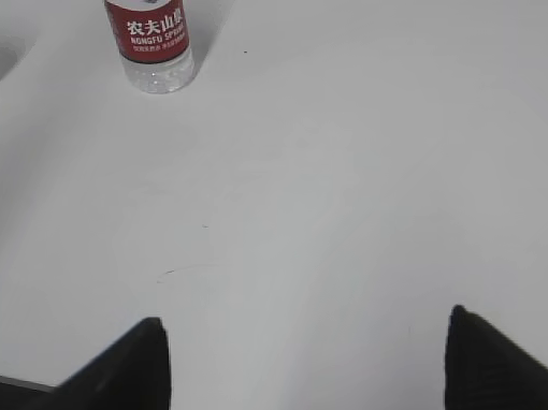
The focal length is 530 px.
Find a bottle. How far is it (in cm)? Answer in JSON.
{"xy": [150, 27], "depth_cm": 42.7}
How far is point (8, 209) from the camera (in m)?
0.403
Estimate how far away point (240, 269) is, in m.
0.375
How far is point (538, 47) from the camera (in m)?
0.527
